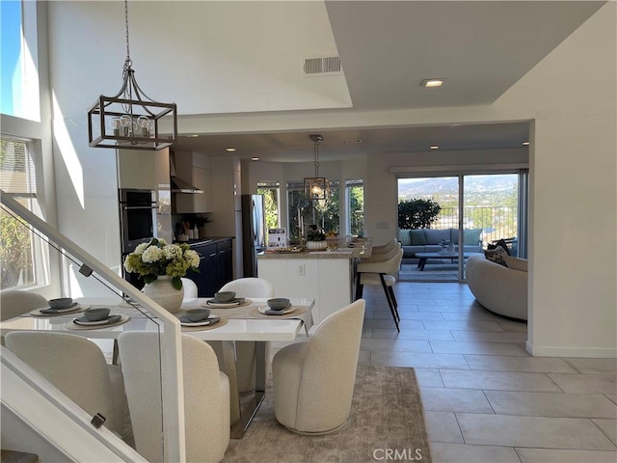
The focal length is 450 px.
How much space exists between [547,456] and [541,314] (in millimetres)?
1956

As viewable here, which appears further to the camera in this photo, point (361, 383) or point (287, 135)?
point (287, 135)

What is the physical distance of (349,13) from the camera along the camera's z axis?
230 centimetres

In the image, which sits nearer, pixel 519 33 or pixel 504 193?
pixel 519 33

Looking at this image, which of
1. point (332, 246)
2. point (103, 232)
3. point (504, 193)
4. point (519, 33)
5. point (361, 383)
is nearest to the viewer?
point (519, 33)

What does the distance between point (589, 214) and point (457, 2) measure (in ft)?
9.65

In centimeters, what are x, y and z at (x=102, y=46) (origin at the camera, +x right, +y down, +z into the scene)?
(-219, -197, 480)

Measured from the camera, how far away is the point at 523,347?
4.64m

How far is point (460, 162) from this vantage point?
8.45 metres

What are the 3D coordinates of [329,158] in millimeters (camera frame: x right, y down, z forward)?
(442, -1554, 9633)

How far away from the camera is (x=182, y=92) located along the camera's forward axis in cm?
467

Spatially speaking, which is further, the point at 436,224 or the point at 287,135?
the point at 436,224

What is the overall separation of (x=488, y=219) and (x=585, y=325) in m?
4.45

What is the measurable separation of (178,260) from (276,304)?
695mm

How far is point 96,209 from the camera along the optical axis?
496 centimetres

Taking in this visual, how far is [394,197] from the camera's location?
28.7 ft

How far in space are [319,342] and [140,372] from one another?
3.51 feet

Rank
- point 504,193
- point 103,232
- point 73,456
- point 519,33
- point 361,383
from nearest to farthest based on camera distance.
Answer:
point 73,456, point 519,33, point 361,383, point 103,232, point 504,193

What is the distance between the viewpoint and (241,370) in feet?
11.8

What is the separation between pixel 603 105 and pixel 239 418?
4.15 m

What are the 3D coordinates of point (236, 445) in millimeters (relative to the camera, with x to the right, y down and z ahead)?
(-444, 1321, 2791)

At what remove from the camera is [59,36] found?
489cm

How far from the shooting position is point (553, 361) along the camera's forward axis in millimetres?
4242
